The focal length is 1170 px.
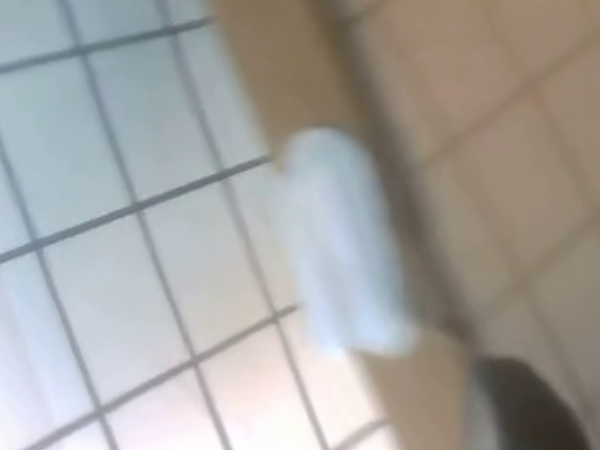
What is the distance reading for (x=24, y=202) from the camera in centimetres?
31.8

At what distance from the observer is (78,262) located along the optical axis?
327mm

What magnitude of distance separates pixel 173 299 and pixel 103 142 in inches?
2.04

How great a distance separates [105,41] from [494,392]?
270 mm

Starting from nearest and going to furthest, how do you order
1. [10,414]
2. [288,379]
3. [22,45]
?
1. [10,414]
2. [22,45]
3. [288,379]

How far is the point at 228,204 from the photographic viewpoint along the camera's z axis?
0.379 metres

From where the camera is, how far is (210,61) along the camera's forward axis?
0.390 m

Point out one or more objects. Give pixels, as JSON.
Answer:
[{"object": "window film", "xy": [86, 161]}]

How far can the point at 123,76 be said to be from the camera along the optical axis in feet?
1.175

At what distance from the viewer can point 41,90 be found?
0.333m

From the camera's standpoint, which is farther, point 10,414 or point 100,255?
point 100,255

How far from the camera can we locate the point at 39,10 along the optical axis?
33.9cm

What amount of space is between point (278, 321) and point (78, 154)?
0.293 feet

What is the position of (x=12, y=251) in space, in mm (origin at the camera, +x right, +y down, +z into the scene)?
(-77, 7, 311)

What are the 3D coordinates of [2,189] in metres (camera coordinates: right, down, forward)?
(-0.081, -0.010, 0.314)

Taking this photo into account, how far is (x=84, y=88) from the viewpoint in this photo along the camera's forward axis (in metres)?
0.345

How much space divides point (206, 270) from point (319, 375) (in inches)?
2.22
